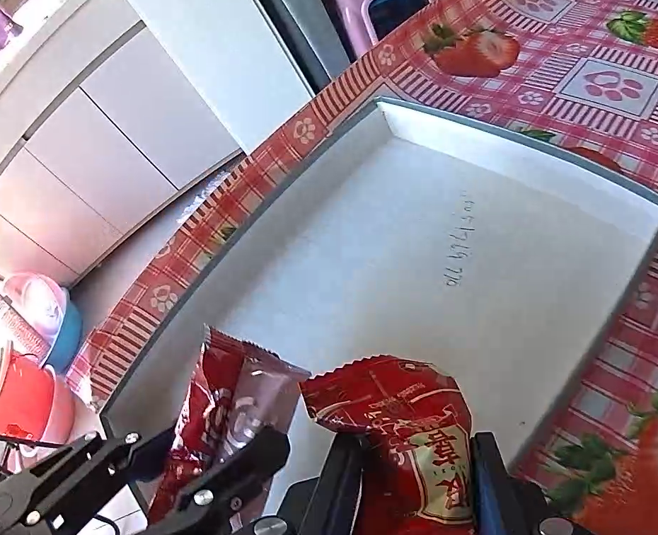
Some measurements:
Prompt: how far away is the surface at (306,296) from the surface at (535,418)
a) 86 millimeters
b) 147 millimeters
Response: b

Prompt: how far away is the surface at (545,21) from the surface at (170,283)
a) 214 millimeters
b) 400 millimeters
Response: b

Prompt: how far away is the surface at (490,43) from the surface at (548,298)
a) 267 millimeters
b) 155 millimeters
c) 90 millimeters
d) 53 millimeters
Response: a

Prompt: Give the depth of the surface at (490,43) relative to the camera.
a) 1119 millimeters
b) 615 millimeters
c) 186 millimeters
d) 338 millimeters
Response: d

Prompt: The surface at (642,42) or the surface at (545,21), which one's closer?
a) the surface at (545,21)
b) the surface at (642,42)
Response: b

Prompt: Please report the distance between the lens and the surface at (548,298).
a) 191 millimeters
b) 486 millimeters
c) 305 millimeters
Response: a

